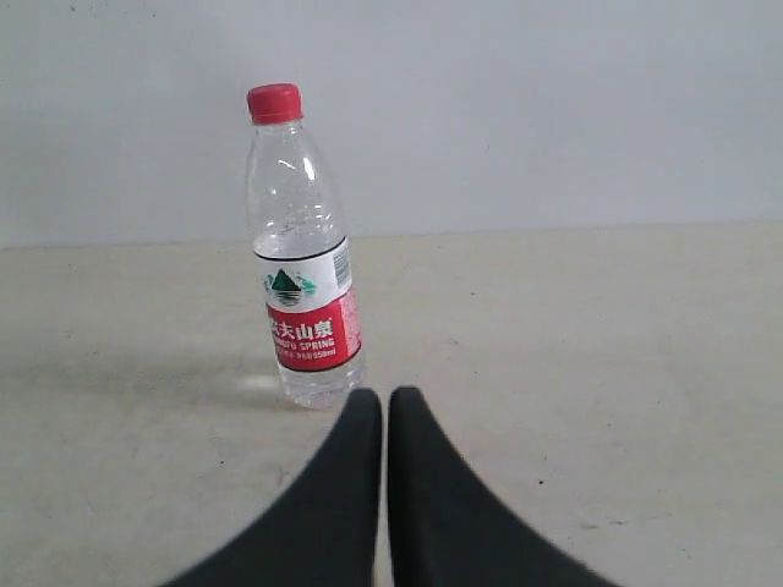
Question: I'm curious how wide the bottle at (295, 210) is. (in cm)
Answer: The width of the bottle at (295, 210) is 6.0 cm.

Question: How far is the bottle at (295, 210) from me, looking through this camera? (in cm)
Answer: Seen from the camera, the bottle at (295, 210) lies at a depth of 37.9 cm.

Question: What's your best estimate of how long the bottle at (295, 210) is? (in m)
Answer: The length of the bottle at (295, 210) is about 0.227 m.

